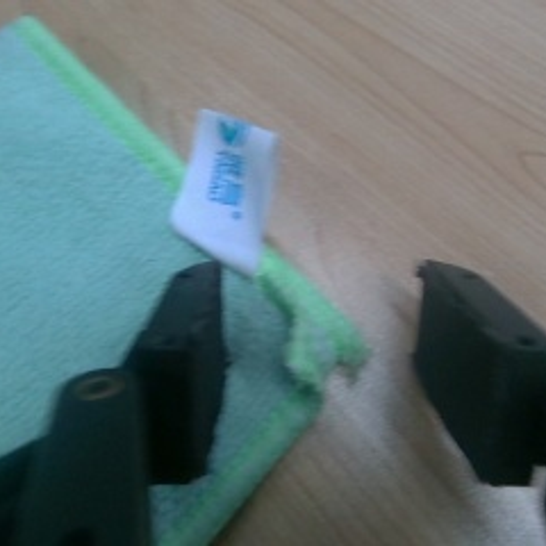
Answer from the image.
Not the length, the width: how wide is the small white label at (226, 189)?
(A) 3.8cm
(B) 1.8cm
B
